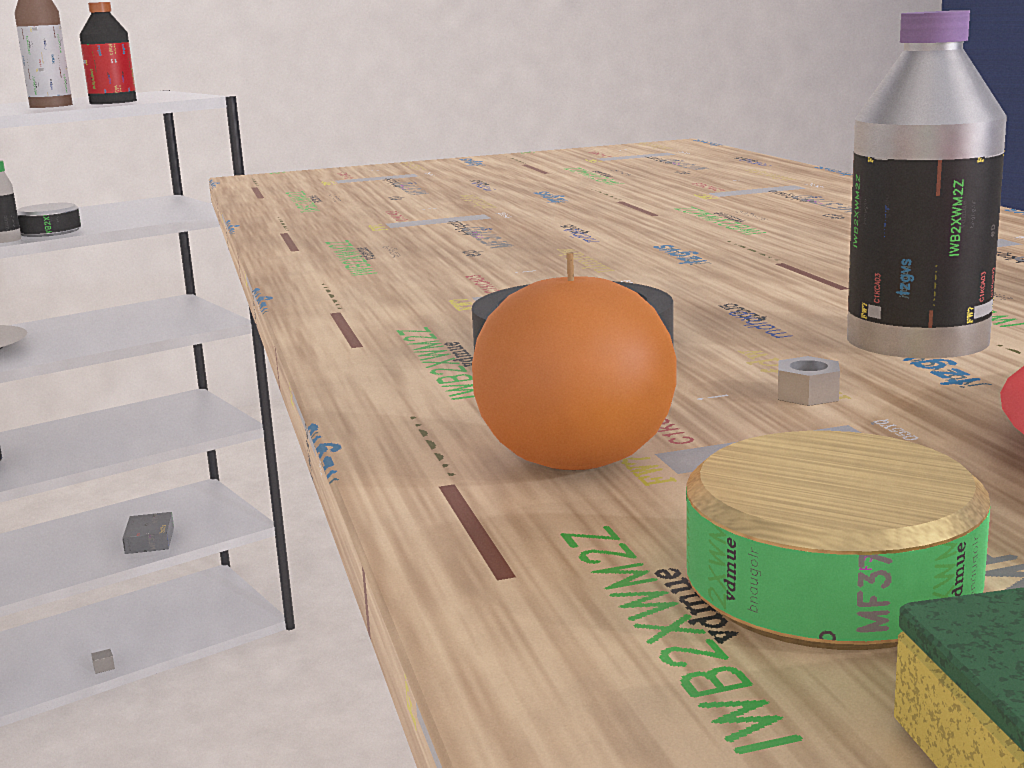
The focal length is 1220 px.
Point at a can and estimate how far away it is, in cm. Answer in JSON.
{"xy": [832, 535], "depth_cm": 31.9}
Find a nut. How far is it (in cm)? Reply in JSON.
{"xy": [808, 380], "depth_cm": 51.8}
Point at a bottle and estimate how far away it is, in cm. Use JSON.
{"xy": [926, 199], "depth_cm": 55.7}
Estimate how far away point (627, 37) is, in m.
3.611
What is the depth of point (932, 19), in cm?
55.1
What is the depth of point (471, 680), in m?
0.323
